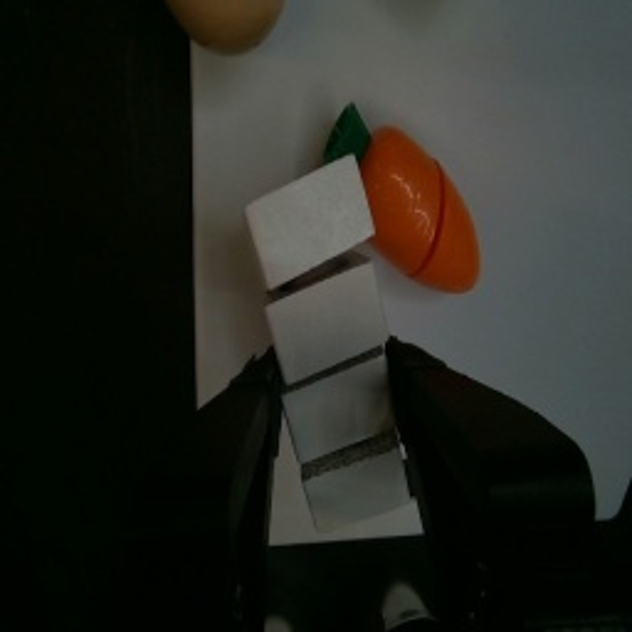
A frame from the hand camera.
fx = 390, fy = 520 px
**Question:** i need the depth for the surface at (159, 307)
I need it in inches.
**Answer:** 6.6

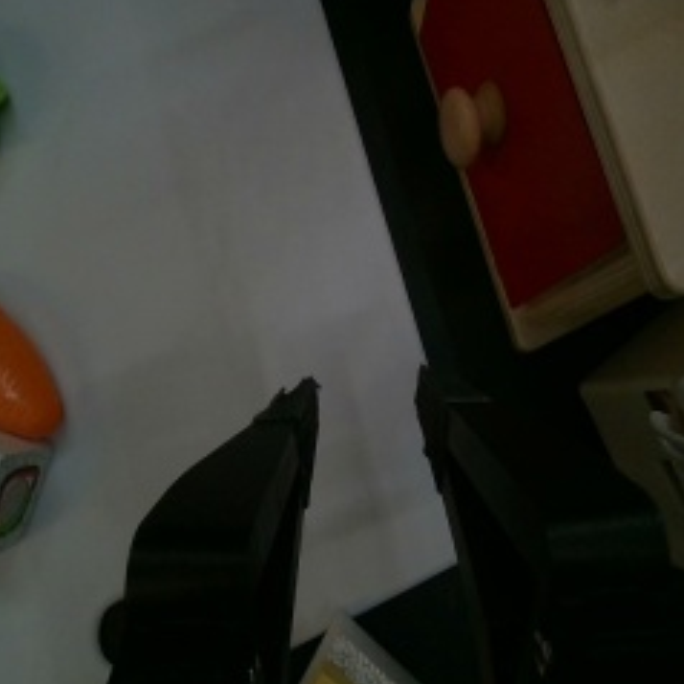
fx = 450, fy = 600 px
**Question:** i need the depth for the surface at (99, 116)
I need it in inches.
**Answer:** 9.2

